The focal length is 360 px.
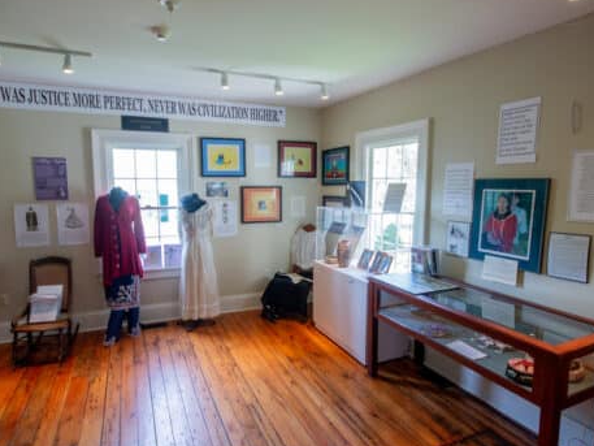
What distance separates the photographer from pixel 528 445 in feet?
7.13

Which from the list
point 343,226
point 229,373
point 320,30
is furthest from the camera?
point 343,226

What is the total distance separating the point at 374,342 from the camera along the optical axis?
2.85m

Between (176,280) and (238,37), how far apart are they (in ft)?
8.90

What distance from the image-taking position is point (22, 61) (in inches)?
101

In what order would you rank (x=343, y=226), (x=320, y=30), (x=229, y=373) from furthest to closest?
(x=343, y=226)
(x=229, y=373)
(x=320, y=30)

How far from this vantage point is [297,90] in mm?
3539

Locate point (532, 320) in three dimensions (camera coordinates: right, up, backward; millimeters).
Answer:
(1312, -545, -2061)

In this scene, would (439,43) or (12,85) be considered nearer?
(439,43)

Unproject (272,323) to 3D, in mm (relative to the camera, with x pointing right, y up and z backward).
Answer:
(-282, -1113, -3963)

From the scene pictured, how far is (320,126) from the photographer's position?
4.49 m

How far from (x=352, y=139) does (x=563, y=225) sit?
86.5 inches

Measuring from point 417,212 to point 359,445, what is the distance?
71.6 inches

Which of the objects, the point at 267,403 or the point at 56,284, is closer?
the point at 267,403

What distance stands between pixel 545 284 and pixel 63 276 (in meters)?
3.97

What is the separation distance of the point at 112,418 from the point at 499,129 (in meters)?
3.21

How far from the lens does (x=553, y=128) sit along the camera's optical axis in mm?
2156

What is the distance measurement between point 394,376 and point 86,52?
334cm

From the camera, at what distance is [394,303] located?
2955 millimetres

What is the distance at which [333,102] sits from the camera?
4110 millimetres

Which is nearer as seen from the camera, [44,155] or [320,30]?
[320,30]

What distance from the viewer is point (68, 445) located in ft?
6.77

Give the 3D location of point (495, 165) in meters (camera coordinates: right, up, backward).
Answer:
(1.34, 0.39, -2.47)
